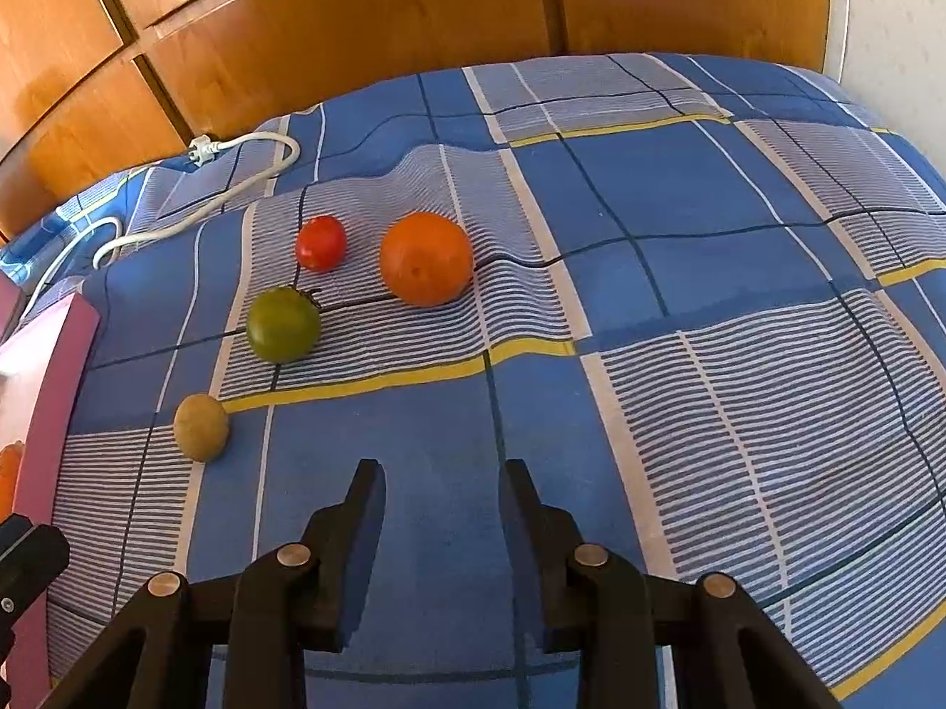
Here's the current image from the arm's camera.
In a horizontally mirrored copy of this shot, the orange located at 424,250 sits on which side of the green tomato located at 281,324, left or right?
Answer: left
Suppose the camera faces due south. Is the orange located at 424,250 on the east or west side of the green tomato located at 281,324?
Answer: west
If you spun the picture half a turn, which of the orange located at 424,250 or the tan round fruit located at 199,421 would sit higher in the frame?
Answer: the tan round fruit
